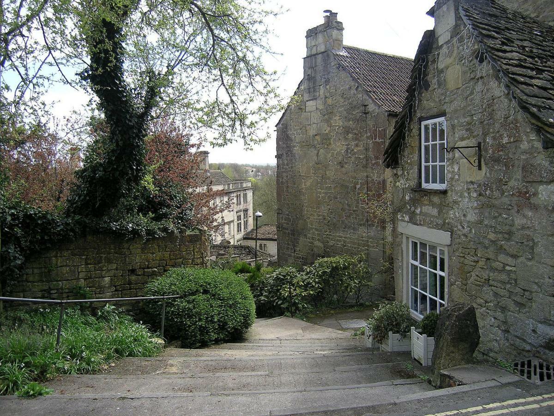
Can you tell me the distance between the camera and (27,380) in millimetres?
4711

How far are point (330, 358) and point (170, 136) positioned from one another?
11.4 meters

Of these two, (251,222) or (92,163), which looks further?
(251,222)

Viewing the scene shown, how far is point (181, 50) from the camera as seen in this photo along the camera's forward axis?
9.94 m

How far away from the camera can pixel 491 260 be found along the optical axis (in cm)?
552

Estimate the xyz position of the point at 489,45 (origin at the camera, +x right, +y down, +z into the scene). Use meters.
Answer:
(2.82, -2.16, 5.56)

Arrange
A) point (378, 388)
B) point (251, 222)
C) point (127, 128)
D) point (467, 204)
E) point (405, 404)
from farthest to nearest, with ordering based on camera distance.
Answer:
point (251, 222), point (127, 128), point (467, 204), point (378, 388), point (405, 404)

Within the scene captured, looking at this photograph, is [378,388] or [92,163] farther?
[92,163]

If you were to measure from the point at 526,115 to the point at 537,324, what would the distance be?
238cm

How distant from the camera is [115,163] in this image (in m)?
9.16

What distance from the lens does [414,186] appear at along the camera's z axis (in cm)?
749

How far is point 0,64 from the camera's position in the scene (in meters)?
6.57

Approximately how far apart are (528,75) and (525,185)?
57.8 inches

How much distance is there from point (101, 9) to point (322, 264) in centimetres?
872

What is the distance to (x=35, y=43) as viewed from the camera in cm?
696

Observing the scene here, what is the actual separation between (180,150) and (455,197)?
11.5m

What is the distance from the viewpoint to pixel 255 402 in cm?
437

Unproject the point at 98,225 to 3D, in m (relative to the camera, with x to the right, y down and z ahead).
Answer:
(-3.83, 0.37, 8.97)

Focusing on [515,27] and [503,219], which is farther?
[515,27]

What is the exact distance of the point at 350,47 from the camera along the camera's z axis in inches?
624

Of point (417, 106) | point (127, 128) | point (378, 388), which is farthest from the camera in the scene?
point (127, 128)

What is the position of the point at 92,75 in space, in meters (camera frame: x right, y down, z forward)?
(-3.83, -2.75, 8.67)

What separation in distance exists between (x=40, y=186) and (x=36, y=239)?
722 centimetres
